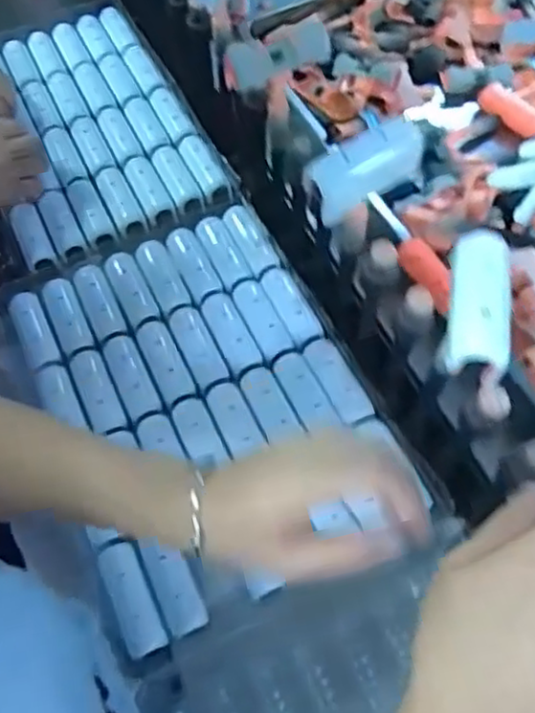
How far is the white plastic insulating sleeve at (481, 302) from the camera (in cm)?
36.0
